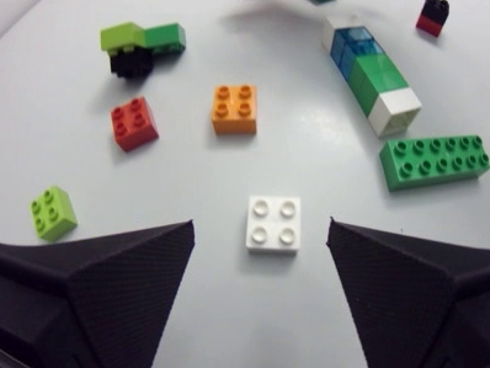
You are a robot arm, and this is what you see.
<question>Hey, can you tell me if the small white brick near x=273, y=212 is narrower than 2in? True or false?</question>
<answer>true</answer>
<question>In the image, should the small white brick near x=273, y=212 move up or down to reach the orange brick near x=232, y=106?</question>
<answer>up</answer>
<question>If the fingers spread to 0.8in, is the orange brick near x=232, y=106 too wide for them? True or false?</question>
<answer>true</answer>
